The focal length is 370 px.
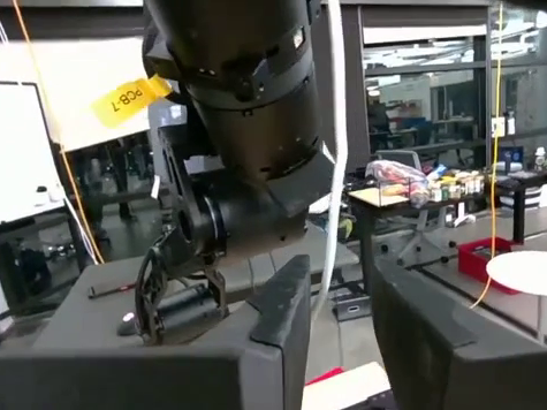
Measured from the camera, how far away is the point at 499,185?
2421mm

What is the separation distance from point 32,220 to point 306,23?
10.399 ft

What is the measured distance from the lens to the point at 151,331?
0.396m

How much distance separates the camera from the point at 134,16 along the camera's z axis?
297.0cm

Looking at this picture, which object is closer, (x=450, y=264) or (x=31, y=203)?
(x=31, y=203)

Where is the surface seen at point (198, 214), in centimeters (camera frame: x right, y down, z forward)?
(-3.9, 0.5, 20.3)

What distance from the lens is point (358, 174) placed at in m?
3.320

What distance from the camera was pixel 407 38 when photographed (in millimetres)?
3647

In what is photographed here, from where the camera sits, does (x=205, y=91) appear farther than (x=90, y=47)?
No

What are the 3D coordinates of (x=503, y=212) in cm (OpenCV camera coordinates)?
(241.6, 7.8, 367.5)

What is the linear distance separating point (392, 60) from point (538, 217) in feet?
7.887

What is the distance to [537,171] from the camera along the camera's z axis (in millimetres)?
2470

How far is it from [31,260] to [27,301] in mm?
309

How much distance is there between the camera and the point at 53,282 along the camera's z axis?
313.9 centimetres

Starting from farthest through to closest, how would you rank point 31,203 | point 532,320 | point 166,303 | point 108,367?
point 31,203 → point 532,320 → point 166,303 → point 108,367

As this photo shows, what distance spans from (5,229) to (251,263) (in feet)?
7.833

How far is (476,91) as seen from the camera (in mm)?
3932

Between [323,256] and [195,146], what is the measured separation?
2.718 feet

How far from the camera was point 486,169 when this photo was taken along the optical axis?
7.980 feet

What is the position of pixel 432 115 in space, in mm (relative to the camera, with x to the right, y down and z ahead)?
(1754, -984, 3945)

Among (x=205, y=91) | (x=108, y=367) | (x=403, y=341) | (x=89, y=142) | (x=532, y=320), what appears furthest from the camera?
(x=89, y=142)

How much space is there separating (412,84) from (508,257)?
2.747m

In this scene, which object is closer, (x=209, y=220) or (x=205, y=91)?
(x=205, y=91)
